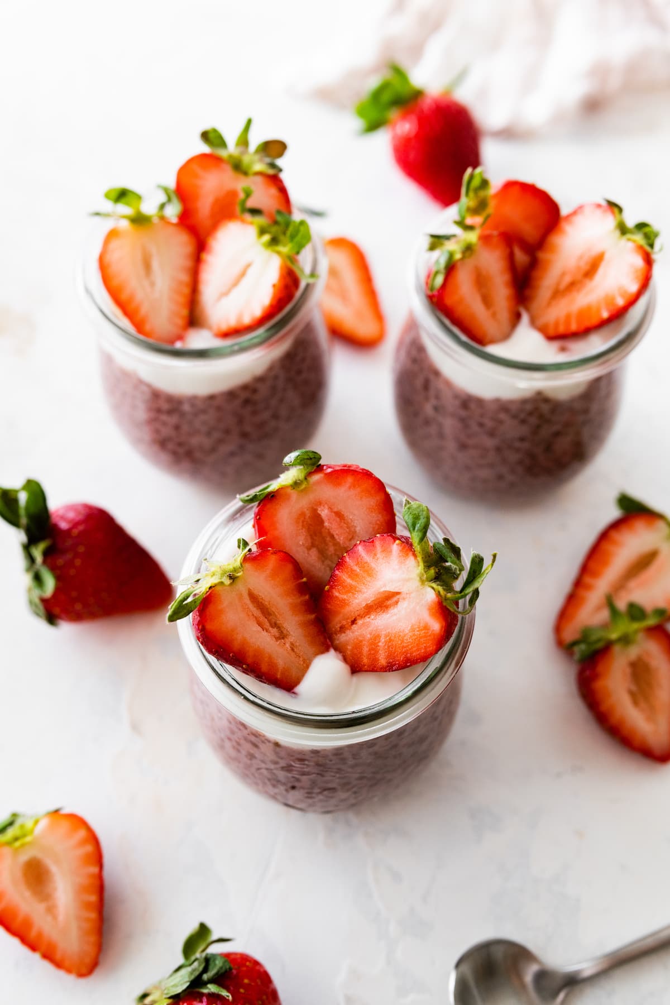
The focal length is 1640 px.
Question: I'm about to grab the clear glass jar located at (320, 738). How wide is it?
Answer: 73 millimeters

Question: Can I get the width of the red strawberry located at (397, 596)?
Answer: 34 millimeters

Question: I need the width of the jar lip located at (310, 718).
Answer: 72 millimeters

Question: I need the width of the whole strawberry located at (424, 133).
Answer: 32 millimeters

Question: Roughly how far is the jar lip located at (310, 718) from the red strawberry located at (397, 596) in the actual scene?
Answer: 39 millimeters

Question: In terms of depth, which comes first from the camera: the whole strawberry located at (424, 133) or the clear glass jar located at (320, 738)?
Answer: the clear glass jar

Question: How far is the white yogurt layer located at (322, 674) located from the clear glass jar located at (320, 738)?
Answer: 17 millimeters

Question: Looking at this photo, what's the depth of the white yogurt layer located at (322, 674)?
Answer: 429 millimeters

